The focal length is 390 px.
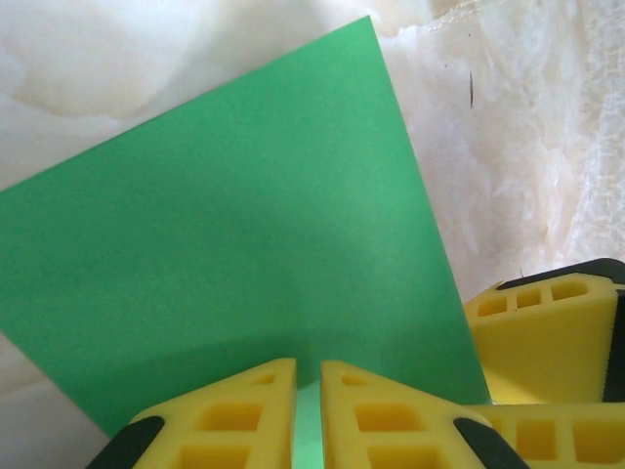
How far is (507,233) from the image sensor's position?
0.589ft

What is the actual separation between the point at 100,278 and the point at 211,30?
0.05 meters

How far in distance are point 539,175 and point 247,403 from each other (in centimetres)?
19.8

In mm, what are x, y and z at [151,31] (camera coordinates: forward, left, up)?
(69, 28, 38)

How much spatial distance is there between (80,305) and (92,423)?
22mm

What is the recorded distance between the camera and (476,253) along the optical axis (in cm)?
16.1

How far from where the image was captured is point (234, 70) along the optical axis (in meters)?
0.08

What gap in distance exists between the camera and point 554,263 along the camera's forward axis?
0.746 ft

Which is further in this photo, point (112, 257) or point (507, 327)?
point (507, 327)

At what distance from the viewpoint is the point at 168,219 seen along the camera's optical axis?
0.241 ft

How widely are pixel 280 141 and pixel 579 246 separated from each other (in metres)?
0.26

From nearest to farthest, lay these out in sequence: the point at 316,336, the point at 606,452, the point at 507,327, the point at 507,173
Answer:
the point at 606,452 < the point at 316,336 < the point at 507,327 < the point at 507,173

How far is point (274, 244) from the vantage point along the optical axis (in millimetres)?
87

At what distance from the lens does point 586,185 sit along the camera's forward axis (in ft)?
0.86

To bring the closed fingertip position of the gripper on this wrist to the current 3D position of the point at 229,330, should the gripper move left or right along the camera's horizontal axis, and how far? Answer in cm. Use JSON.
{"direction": "left", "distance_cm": 1.8}

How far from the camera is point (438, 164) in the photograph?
0.448ft

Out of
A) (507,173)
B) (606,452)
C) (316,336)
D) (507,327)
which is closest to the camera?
(606,452)

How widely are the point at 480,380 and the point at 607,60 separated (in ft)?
0.95

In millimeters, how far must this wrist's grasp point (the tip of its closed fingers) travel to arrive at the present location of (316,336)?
10

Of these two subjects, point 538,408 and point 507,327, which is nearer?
point 538,408

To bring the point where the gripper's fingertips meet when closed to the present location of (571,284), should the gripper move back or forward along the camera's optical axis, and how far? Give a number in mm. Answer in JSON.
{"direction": "forward", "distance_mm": 23}

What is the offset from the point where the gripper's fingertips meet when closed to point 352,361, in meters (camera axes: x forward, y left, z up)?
(0.004, -0.011, 0.003)

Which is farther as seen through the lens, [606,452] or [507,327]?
[507,327]

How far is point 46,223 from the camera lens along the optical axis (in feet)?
0.20

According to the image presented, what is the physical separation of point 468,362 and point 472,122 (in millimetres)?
93

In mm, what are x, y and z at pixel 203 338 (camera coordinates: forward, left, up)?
(80, 21, -21)

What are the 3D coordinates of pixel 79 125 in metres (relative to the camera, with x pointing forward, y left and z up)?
(0.063, 0.038, 0.019)
